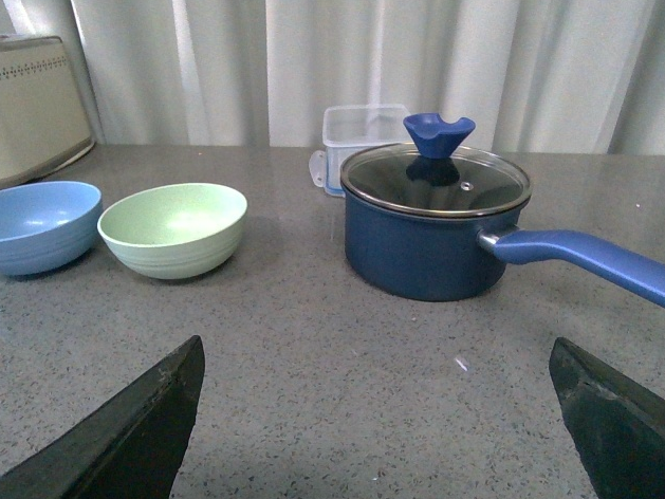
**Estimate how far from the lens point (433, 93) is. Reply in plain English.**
The camera is separated from point (433, 93) by 697 mm.

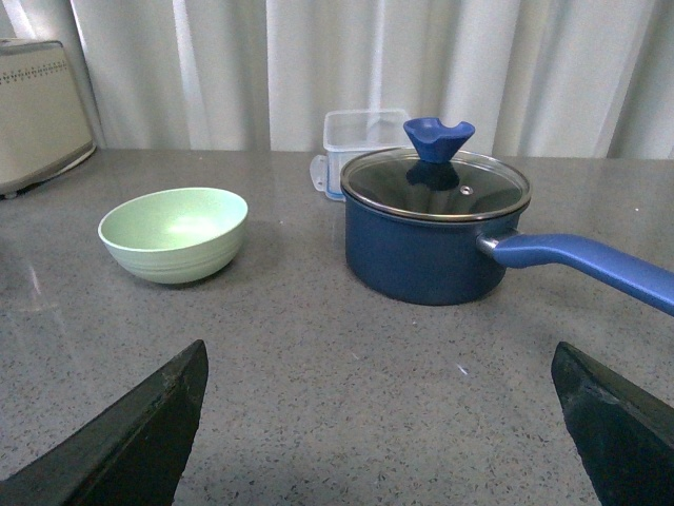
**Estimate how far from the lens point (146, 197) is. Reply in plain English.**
The camera is separated from point (146, 197) by 429 mm.

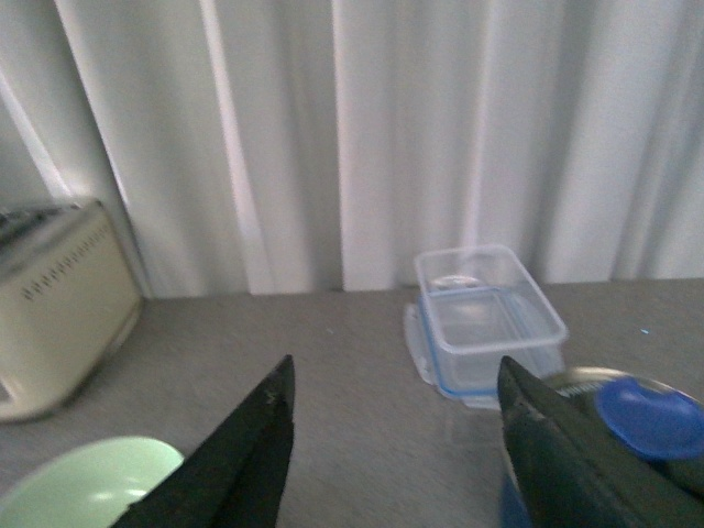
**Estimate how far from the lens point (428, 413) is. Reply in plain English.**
The camera is separated from point (428, 413) by 412 mm.

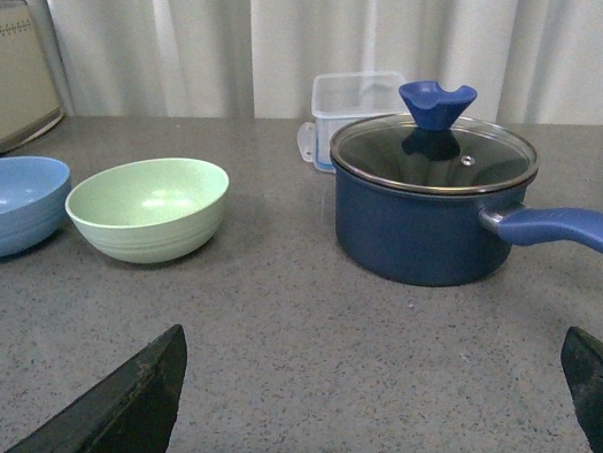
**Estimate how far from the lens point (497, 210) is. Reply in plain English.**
The camera is separated from point (497, 210) by 303 mm.

